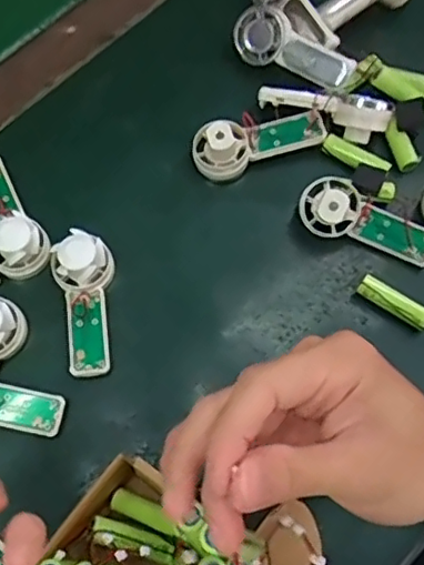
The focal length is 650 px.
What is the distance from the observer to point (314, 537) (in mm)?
318

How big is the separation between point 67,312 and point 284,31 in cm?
25.4

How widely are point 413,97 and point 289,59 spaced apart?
93mm

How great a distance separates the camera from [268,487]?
0.228 m

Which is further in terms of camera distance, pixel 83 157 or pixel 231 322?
pixel 83 157

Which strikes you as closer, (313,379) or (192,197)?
(313,379)

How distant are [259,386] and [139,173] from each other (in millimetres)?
292

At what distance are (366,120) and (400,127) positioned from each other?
0.093ft

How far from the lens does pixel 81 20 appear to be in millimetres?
508

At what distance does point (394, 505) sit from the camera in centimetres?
25.6

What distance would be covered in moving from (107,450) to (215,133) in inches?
8.63

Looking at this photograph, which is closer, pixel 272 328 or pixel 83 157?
pixel 272 328

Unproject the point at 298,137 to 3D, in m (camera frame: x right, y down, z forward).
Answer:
(0.060, -0.102, 0.462)

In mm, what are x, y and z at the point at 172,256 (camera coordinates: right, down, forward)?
(-29, -18, 470)

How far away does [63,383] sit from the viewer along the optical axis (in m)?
0.401

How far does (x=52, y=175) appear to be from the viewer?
503mm

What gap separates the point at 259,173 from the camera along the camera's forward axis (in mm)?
476

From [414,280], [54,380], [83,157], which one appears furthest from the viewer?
[83,157]

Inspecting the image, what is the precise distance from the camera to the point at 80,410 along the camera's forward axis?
39.8 centimetres

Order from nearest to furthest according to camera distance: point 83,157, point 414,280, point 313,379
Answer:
point 313,379, point 414,280, point 83,157

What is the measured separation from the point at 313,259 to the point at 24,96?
0.251 m

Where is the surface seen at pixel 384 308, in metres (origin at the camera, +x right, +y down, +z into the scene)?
(0.113, 0.017, 0.430)

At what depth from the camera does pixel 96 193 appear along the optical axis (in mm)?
500
